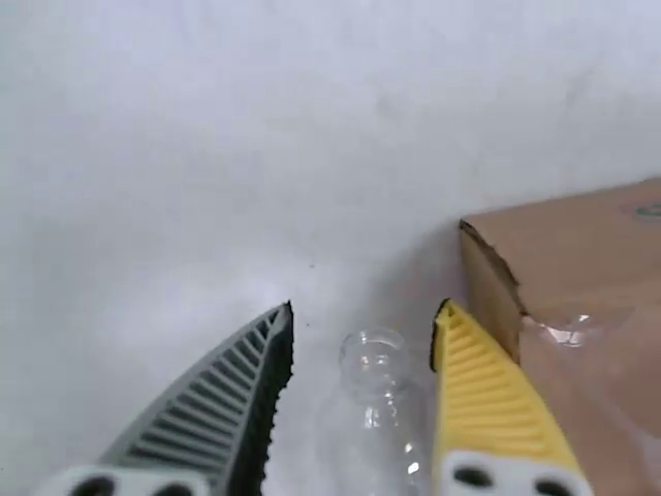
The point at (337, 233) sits 131 millimeters from the camera.
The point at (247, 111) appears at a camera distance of 119 millimeters.
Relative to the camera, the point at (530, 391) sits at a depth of 96 millimeters.
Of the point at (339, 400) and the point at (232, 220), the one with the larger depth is the point at (339, 400).
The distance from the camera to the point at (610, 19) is 113 millimeters.
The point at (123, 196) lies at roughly 126 millimeters from the camera.
